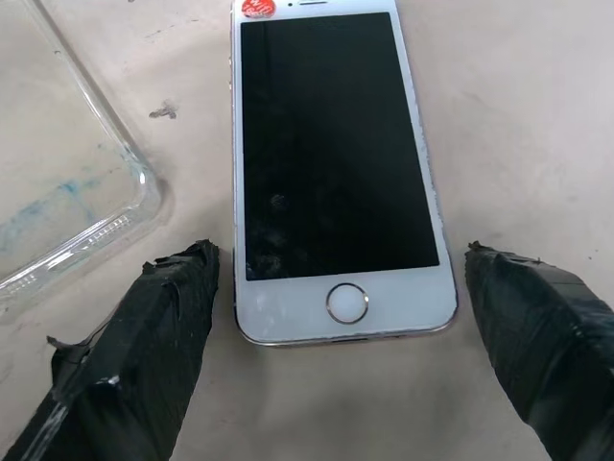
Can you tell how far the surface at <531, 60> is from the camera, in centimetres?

12.1 cm

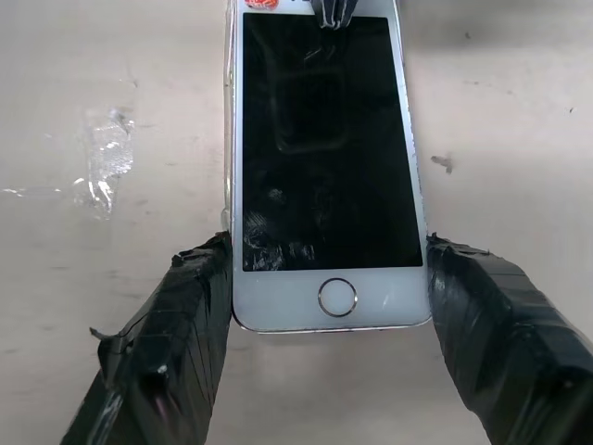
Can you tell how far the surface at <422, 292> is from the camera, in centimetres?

9.8 cm

